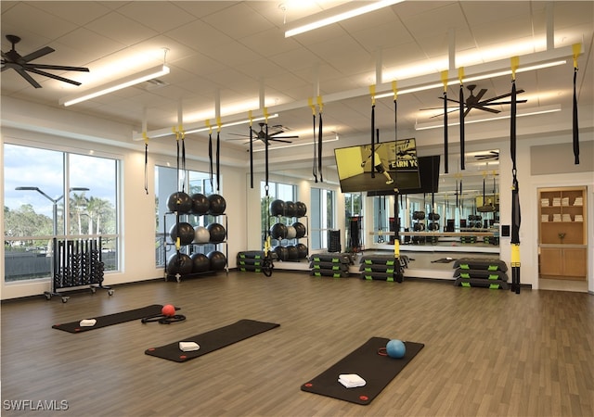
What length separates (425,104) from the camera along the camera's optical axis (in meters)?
6.88

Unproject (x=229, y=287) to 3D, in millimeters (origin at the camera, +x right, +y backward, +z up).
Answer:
(-1298, -7918, -1531)

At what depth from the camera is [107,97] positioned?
21.2ft

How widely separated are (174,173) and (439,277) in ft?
20.8

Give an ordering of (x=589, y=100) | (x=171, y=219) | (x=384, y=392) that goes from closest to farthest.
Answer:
(x=384, y=392), (x=589, y=100), (x=171, y=219)

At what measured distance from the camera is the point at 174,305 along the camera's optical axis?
6.23 meters

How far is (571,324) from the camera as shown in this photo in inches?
188

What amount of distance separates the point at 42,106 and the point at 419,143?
6774mm

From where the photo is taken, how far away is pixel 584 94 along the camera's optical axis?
6199 mm

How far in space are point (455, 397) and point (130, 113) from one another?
22.3 ft

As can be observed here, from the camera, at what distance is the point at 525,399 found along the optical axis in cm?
278

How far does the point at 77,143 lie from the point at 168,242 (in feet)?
9.33

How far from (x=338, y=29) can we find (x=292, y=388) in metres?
3.46

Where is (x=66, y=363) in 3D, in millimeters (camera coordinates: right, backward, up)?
(-2027, -3607, -1366)

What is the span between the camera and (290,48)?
4.73 meters

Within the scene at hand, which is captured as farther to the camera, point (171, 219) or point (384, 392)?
point (171, 219)

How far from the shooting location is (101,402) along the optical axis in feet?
9.25

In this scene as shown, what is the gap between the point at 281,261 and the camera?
415 inches

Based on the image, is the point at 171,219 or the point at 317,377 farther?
the point at 171,219

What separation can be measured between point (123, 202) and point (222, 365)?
576 centimetres

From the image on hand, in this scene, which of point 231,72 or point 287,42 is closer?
point 287,42

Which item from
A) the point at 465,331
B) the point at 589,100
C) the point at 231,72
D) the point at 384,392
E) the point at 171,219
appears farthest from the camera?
the point at 171,219

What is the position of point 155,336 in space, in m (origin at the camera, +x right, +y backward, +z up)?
(-1.54, -4.46, -1.40)
